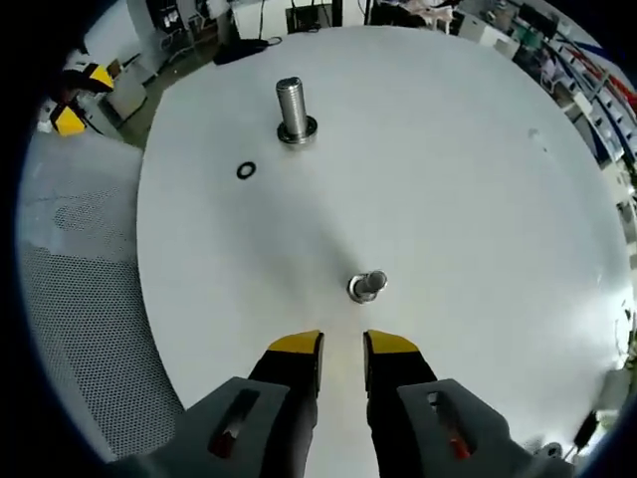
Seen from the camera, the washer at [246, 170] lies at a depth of 17.3 centimetres.
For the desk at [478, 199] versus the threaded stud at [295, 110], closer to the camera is the threaded stud.
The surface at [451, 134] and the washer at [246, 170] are 22.0 centimetres apart.
